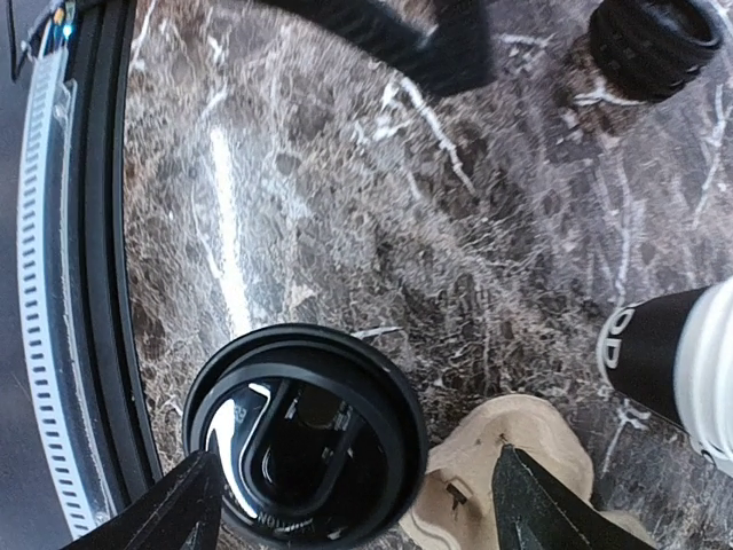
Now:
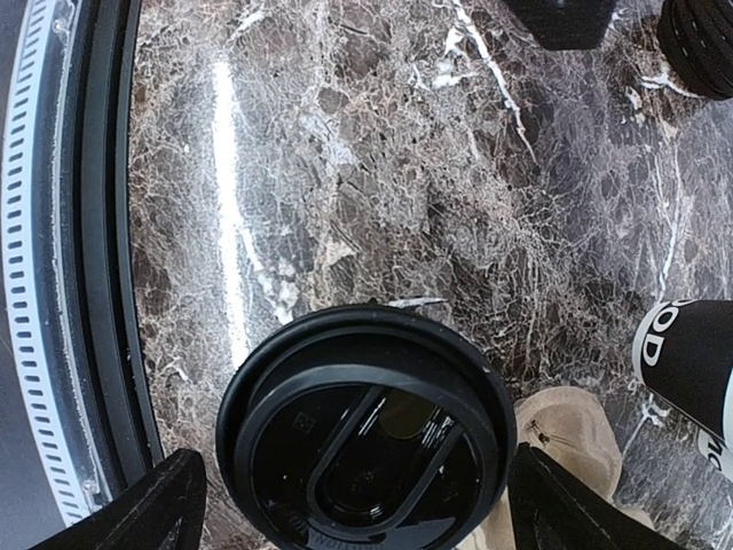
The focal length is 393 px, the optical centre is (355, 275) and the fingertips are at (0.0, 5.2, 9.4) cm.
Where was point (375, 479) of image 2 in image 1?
[300, 464]
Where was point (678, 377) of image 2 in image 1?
[639, 375]
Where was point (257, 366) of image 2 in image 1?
[209, 375]
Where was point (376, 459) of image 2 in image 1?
[299, 447]
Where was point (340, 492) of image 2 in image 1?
[273, 473]
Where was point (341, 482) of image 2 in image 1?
[273, 465]
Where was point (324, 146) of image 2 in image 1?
[283, 203]
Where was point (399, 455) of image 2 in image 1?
[318, 443]
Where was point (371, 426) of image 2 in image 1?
[292, 417]
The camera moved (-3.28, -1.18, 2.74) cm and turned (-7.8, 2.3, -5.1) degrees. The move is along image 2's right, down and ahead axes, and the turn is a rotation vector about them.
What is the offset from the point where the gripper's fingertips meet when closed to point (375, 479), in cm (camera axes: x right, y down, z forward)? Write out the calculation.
Same point in image 1: (300, 464)
Lens distortion: too large to triangulate
Depth ≈ 9.3 cm
Right of the camera ≈ 0.5 cm
Down from the camera ≈ 5.3 cm
Offset = (right, down, depth) − fingertips = (0.5, 5.3, 9.3) − (0.0, 5.2, 9.4) = (0.5, 0.1, -0.1) cm
Between the fingers? yes
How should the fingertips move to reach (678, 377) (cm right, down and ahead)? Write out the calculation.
Same point in image 1: (639, 375)
Lens distortion: too large to triangulate
Depth ≈ 15.6 cm
Right of the camera ≈ 17.3 cm
Down from the camera ≈ 5.4 cm
Offset = (right, down, depth) − fingertips = (17.3, 5.4, 15.6) − (0.0, 5.2, 9.4) = (17.3, 0.2, 6.2) cm
Between the fingers? no
